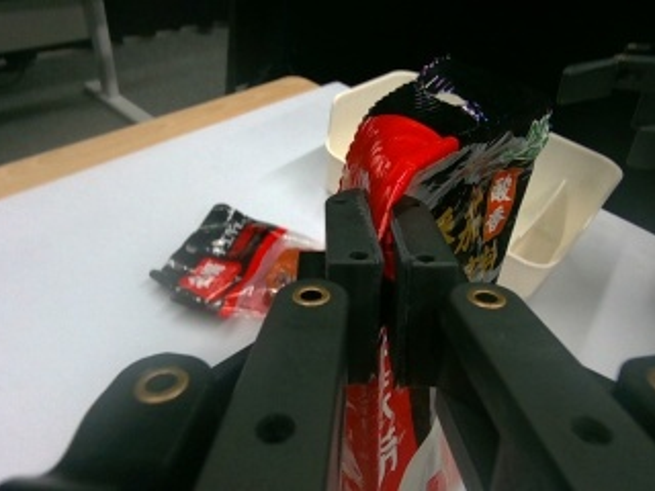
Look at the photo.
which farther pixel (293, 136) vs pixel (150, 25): pixel (150, 25)
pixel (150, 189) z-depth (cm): 40.6
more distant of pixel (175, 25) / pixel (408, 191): pixel (175, 25)
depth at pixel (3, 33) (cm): 142.2
